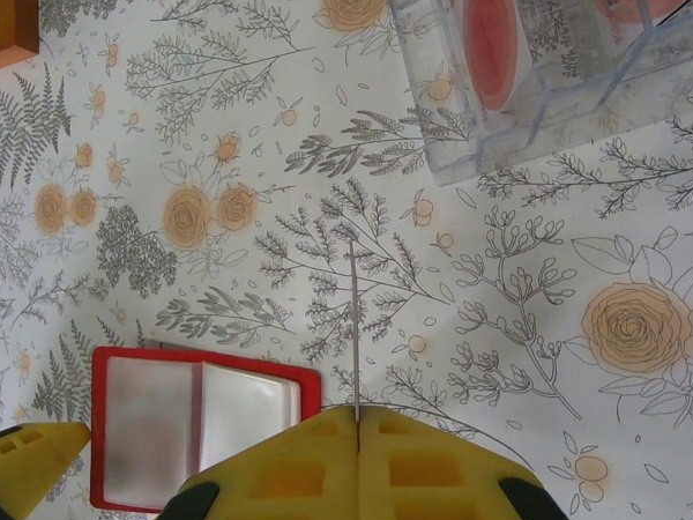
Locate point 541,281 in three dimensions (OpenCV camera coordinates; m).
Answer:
(0.090, 0.010, 0.206)

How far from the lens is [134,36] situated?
322mm

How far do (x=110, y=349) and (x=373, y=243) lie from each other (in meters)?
0.20

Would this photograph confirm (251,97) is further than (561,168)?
Yes

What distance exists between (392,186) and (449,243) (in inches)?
1.70

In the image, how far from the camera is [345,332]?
24.9cm

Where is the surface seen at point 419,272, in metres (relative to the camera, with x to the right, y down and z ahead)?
(0.038, 0.006, 0.231)

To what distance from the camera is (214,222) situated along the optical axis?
290mm

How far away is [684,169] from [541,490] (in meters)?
0.18

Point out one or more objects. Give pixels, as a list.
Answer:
- clear rack [580,89]

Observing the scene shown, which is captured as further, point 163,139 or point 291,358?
point 163,139

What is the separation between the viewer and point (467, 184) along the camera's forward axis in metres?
0.22

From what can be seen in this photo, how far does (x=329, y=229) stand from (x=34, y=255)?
0.906 ft

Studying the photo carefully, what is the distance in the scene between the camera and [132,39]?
0.32 meters

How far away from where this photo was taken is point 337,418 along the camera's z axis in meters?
0.08

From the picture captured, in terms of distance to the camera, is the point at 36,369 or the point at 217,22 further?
the point at 36,369

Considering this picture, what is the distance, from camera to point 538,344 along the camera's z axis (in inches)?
8.13

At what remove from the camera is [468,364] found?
0.22 metres
